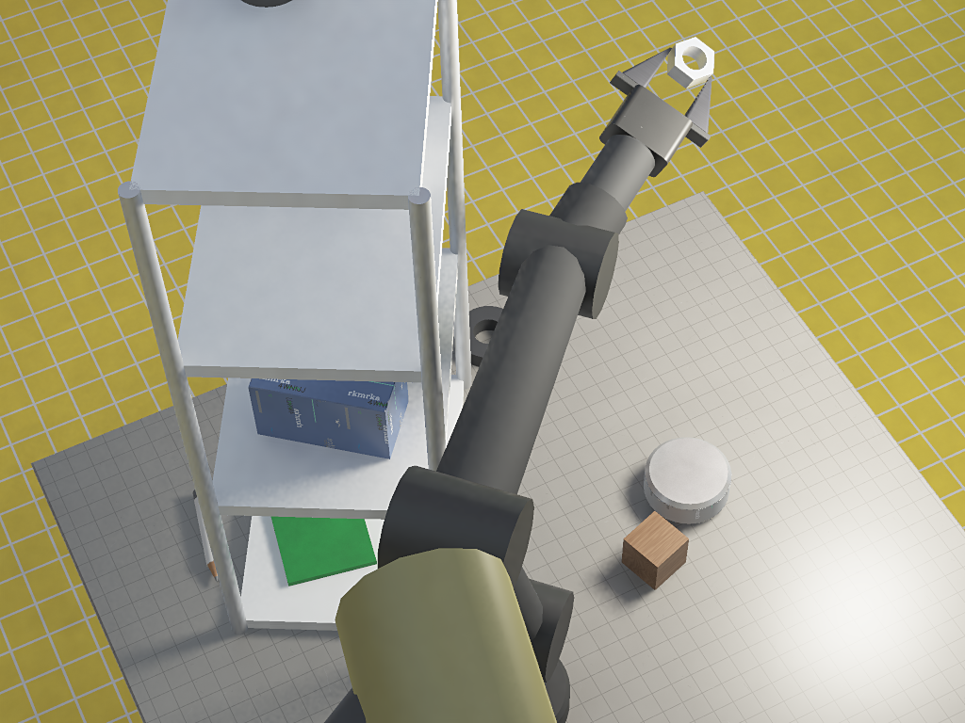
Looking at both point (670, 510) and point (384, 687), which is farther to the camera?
point (670, 510)

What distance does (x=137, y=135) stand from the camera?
3.229m

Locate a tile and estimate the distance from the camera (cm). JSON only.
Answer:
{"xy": [321, 547], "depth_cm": 183.7}

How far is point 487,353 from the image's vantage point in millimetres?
1501

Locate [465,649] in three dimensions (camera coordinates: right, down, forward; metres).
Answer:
(-0.009, 0.153, 1.011)

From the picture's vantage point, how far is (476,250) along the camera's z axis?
306.4 centimetres

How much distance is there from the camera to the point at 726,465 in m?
1.868

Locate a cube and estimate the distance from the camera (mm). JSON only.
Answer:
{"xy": [655, 550], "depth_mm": 1802}

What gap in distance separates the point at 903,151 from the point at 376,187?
2.042m

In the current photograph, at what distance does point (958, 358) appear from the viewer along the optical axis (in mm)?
2920

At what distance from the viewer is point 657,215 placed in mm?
2108

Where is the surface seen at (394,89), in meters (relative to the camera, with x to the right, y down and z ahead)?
(-0.063, -0.194, 1.357)

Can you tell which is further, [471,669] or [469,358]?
[469,358]

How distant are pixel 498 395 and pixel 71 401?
63.51 inches

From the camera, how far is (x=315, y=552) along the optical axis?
183.4 cm

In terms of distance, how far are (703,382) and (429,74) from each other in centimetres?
70.1

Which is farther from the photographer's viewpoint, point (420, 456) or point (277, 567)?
point (277, 567)

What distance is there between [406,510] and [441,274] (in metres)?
0.531

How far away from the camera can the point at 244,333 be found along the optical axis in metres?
1.486
